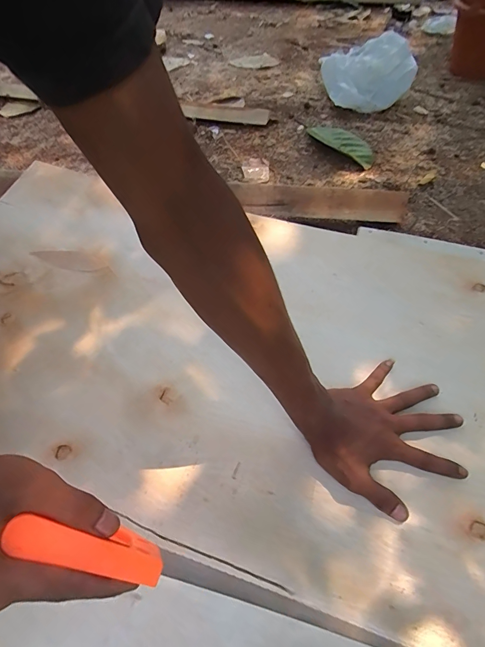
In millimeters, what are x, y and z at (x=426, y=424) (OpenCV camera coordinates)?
(208, 115, 409)

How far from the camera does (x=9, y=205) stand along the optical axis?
0.668 m

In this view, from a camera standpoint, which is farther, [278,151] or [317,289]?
[278,151]

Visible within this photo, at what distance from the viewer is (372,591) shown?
33.8cm

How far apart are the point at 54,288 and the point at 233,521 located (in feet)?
1.457

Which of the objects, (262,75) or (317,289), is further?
(262,75)

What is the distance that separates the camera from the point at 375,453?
38.5 cm

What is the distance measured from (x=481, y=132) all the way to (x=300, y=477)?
3.260ft

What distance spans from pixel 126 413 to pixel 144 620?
0.695 feet

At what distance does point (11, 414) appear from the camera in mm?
459

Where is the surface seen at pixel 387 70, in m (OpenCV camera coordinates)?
(0.388, -0.678, 0.966)

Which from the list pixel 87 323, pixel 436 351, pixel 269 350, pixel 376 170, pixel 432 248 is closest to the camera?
pixel 269 350

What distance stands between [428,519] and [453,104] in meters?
1.118

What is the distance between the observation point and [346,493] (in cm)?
38.4

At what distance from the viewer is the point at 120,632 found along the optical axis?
13.61 inches

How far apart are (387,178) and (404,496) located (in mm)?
679

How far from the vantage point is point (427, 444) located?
0.405 metres

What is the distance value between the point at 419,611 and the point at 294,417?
0.202 metres

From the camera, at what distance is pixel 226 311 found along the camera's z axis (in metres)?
0.304

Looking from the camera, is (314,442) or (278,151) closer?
(314,442)

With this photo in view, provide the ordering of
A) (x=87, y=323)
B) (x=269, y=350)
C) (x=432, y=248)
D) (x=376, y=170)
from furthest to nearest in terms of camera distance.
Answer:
(x=376, y=170), (x=432, y=248), (x=87, y=323), (x=269, y=350)

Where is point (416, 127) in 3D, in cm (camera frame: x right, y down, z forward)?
(45.0, -50.7, 93.3)

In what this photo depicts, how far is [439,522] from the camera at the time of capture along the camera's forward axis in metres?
0.366
